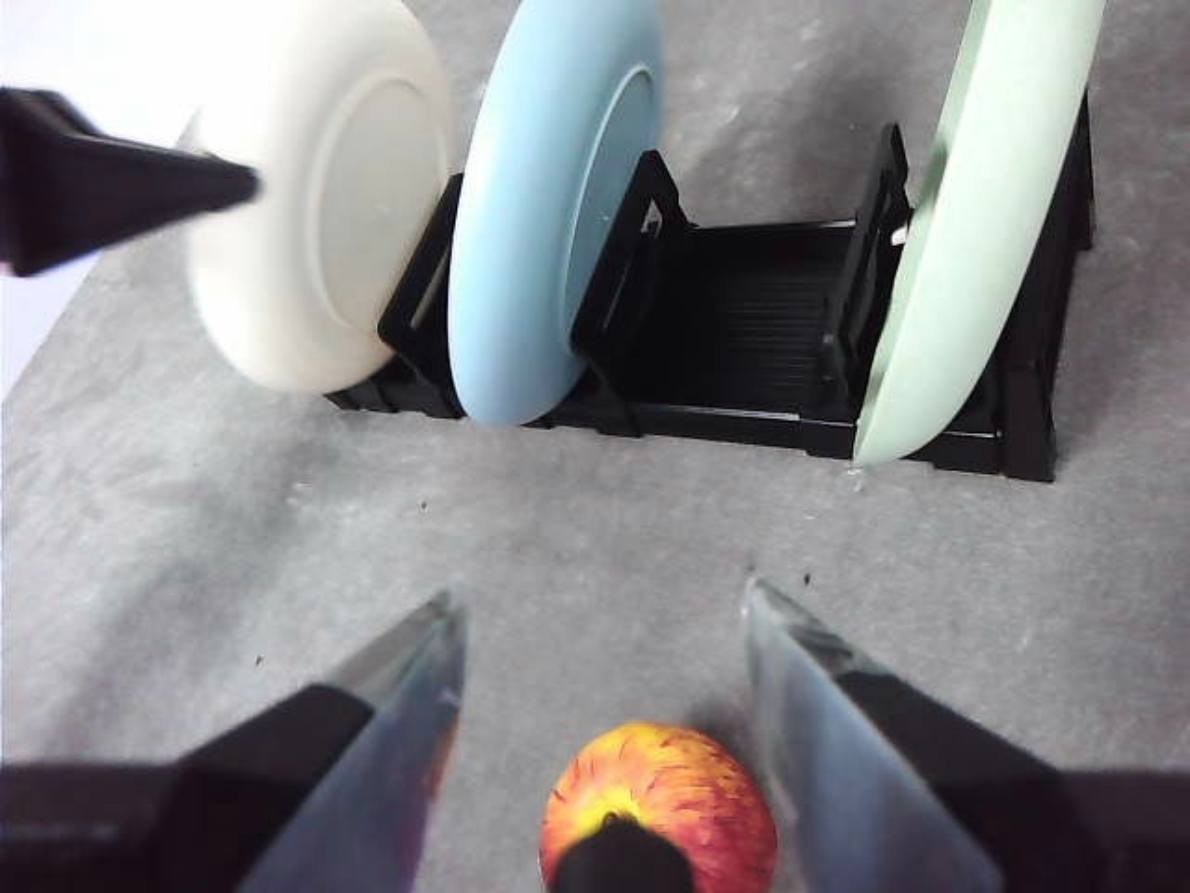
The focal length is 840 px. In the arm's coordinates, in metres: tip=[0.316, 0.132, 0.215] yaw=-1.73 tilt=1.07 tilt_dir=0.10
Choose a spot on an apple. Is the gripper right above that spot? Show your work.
Apple: at (659, 776)
Spot straight below the gripper: (857, 848)
Error right in the image ≈ -0.047 m
Error up in the image ≈ 0.013 m
Image right, in the arm's axes = (cos(yaw), sin(yaw)) = (cos(-1.73), sin(-1.73)) = (-0.159, -0.987)
Image up, in the arm's axes = (-sin(yaw), cos(yaw)) = (0.987, -0.159)
Move = error right × image right + error up × image up = -0.047 × (-0.159, -0.987) + 0.013 × (0.987, -0.159) = (0.020, 0.044) m
Target = tip + move = (0.316, 0.132) + (0.020, 0.044) = (0.336, 0.176) m
Distance to move = √(0.020² + 0.044²) = 0.048 m
Lined up (within 0.02 m)? 0.048 ≥ 0.02, so no
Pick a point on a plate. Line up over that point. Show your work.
Plate: at (568, 121)
Spot straight below the gripper: (857, 848)
Error right in the image ≈ -0.028 m
Error up in the image ≈ 0.190 m
Image right, in the arm's axes = (cos(yaw), sin(yaw)) = (cos(-1.73), sin(-1.73)) = (-0.159, -0.987)
Image up, in the arm's axes = (-sin(yaw), cos(yaw)) = (0.987, -0.159)
Move = error right × image right + error up × image up = -0.028 × (-0.159, -0.987) + 0.190 × (0.987, -0.159) = (0.192, -0.003) m
Target = tip + move = (0.316, 0.132) + (0.192, -0.003) = (0.508, 0.129) m
Distance to move = √(0.192² + (-0.003)²) = 0.192 m
Lined up to begin with (within 0.02 m)? 0.192 ≥ 0.02, so no
